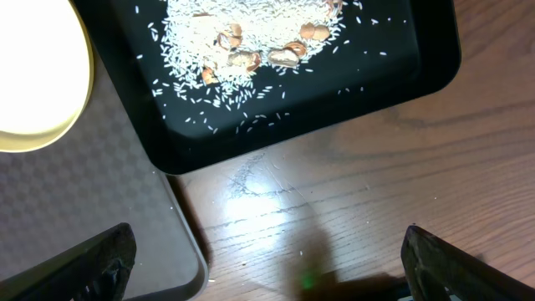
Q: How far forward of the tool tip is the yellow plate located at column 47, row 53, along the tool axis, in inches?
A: 8 in
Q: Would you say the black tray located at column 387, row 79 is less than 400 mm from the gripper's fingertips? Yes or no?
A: yes
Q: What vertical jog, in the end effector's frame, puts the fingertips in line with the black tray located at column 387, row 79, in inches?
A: 1 in up
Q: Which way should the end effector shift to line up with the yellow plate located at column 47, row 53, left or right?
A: left
